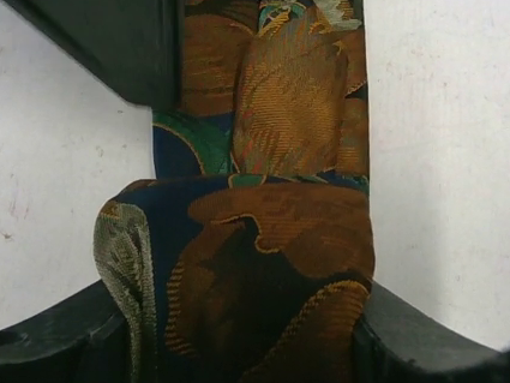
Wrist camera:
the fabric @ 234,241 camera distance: 9.4 cm.
